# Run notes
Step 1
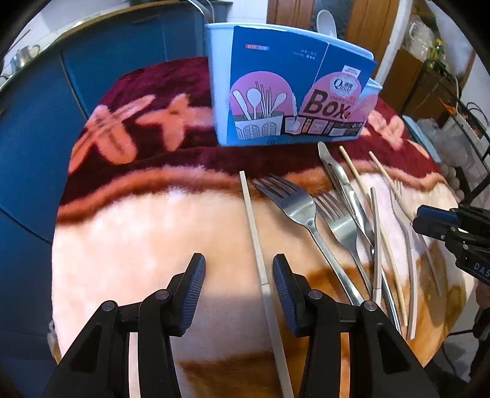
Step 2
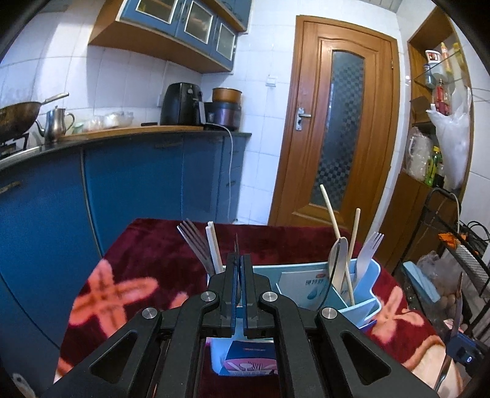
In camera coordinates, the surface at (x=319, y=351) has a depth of 5.5 cm.
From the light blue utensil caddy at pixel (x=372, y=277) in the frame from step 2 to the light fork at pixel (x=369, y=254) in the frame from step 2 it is 3.1 cm.
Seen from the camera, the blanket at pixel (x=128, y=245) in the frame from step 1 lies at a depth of 12.5 cm.
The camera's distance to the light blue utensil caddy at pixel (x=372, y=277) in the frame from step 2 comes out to 17.9 cm.
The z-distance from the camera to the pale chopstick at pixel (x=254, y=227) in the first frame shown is 13.4 cm.
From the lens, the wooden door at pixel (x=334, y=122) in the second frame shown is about 115.6 cm away.
